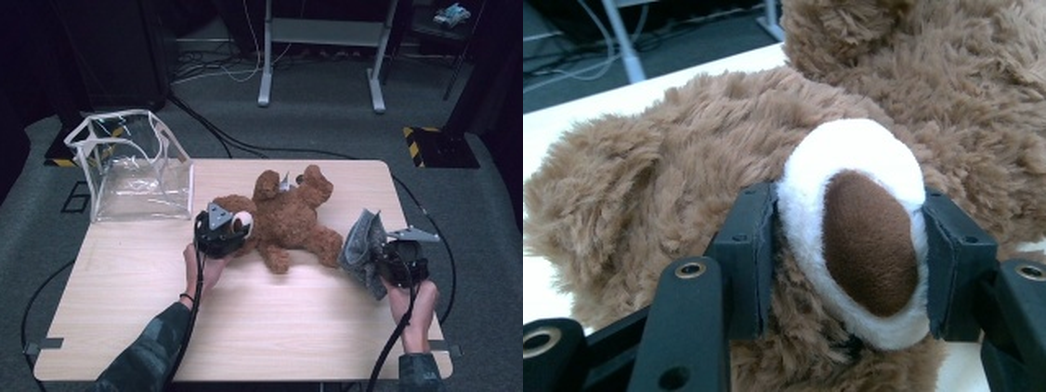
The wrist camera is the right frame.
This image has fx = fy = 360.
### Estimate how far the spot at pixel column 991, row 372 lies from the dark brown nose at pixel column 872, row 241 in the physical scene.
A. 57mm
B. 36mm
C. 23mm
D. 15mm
B

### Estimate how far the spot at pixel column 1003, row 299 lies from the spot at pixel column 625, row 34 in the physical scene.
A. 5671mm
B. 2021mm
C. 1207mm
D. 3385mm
B

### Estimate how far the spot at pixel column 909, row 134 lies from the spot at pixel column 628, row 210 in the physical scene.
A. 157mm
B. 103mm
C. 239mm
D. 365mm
B

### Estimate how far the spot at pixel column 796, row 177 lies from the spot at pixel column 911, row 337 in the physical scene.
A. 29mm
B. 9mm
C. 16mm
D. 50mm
D

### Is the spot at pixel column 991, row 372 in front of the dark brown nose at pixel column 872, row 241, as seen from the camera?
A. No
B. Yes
B

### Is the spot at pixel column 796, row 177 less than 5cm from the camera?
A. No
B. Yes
A

